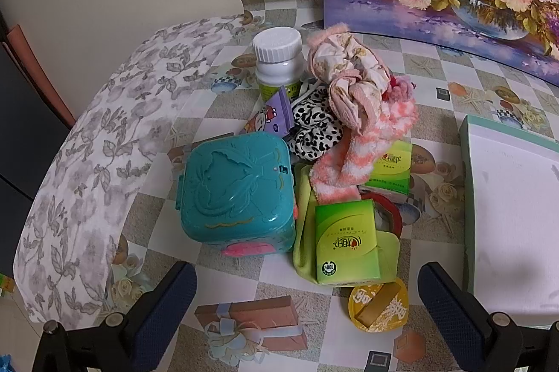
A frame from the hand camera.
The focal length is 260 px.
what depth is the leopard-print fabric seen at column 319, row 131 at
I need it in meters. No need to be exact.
~0.22 meters

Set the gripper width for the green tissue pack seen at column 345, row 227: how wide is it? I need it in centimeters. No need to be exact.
~5 centimeters

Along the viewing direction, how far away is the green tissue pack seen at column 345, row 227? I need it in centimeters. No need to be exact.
~20 centimeters

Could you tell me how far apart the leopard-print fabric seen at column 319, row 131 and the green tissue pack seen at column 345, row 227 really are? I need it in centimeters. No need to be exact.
~9 centimeters

